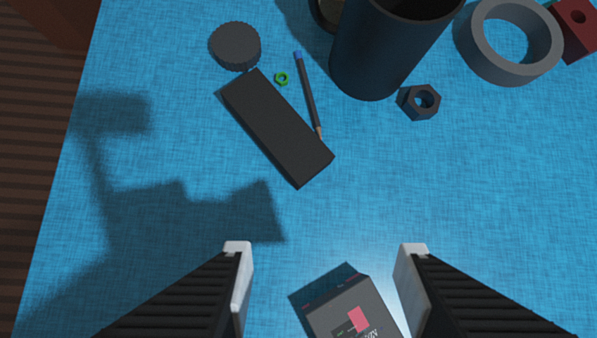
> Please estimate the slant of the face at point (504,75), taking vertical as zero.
about 0°
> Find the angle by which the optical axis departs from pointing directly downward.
about 15°
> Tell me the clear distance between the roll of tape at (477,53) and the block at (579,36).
about 0.7 centimetres
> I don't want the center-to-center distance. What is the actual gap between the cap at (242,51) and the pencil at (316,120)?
about 3.4 centimetres
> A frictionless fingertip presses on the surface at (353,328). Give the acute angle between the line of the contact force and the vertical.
about 0°
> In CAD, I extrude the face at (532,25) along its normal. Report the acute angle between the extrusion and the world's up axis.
about 90°
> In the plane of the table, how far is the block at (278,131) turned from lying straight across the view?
about 50°
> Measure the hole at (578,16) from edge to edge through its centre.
about 1.8 centimetres
